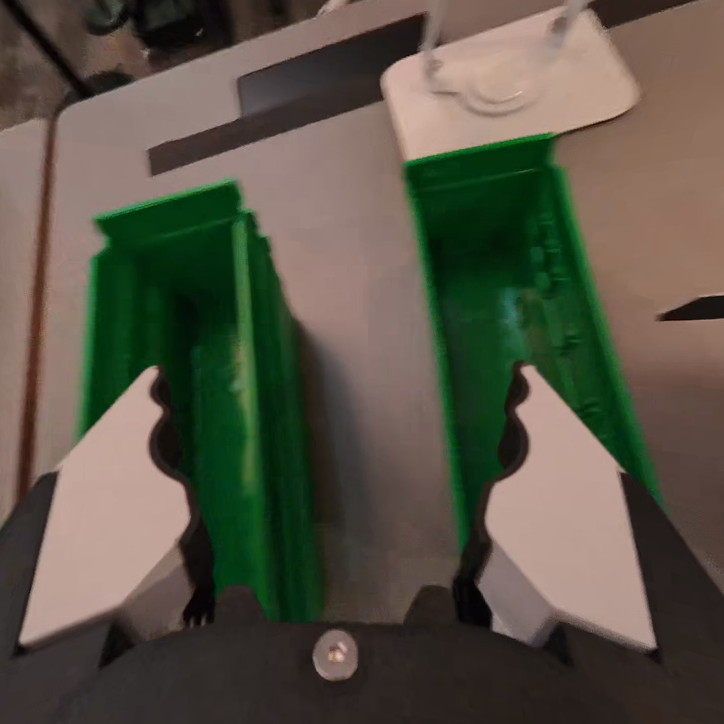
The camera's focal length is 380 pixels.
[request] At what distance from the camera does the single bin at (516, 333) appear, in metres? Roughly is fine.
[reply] 0.34 m
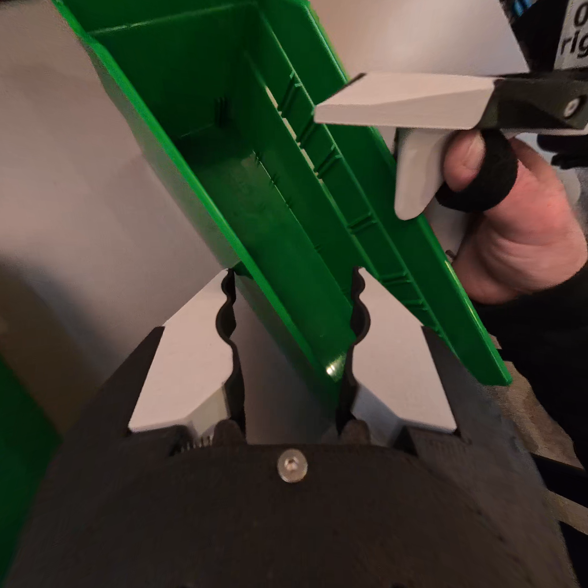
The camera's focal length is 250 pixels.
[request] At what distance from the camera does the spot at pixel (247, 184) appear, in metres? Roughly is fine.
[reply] 0.20 m
